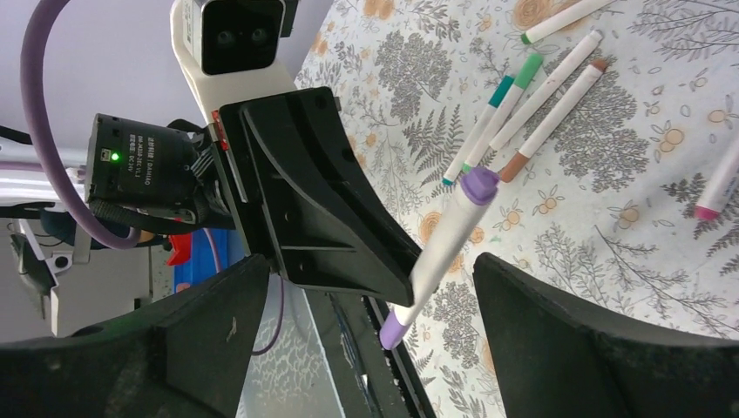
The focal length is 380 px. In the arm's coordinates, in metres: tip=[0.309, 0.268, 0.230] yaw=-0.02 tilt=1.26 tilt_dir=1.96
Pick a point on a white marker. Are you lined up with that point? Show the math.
White marker: at (586, 47)
Going straight down, the gripper lands at: (422, 262)
Error right in the picture ≈ 0.013 m
Error up in the picture ≈ 0.178 m
Picture right, in the arm's axes = (cos(yaw), sin(yaw)) = (cos(-0.02), sin(-0.02)) = (1.000, -0.020)
Picture up, in the arm's axes = (-sin(yaw), cos(yaw)) = (0.020, 1.000)
Move = error right * picture right + error up * picture up = 0.013 * (1.000, -0.020) + 0.178 * (0.020, 1.000) = (0.017, 0.178) m
New position = tip + move = (0.309, 0.268) + (0.017, 0.178) = (0.326, 0.446) m
Distance to move = sqrt(0.017^2 + 0.178^2) = 0.179 m
Lined up (within 0.02 m)? 0.179 >= 0.02, so no
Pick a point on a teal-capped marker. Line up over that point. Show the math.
Teal-capped marker: at (465, 151)
Going straight down, the gripper lands at: (422, 262)
Error right in the picture ≈ -0.109 m, after correcting for the viewing angle (in raw pixels, the point is right of the landing spot)
Error up in the picture ≈ 0.123 m
Picture right, in the arm's axes = (cos(yaw), sin(yaw)) = (cos(-0.02), sin(-0.02)) = (1.000, -0.020)
Picture up, in the arm's axes = (-sin(yaw), cos(yaw)) = (0.020, 1.000)
Move = error right * picture right + error up * picture up = -0.109 * (1.000, -0.020) + 0.123 * (0.020, 1.000) = (-0.107, 0.125) m
New position = tip + move = (0.309, 0.268) + (-0.107, 0.125) = (0.202, 0.393) m
Distance to move = sqrt((-0.107)^2 + 0.125^2) = 0.165 m
Lined up before moving (within 0.02 m)? 0.165 >= 0.02, so no
